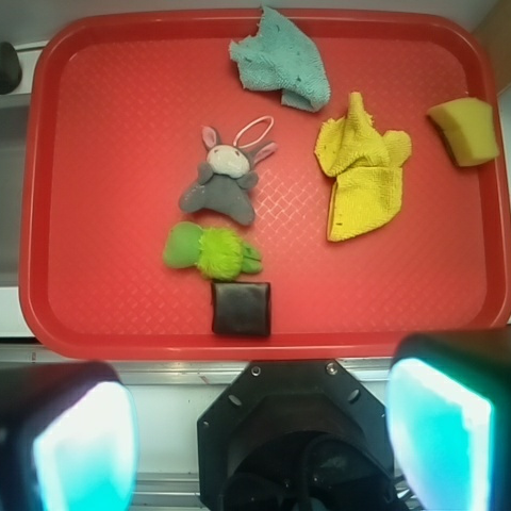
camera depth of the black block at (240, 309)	26.0 centimeters
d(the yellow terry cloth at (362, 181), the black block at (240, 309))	12.9 centimeters
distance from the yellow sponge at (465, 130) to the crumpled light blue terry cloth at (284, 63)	15.0 centimeters
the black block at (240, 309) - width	4.2 centimeters
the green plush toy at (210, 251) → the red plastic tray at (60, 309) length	13.2 centimeters
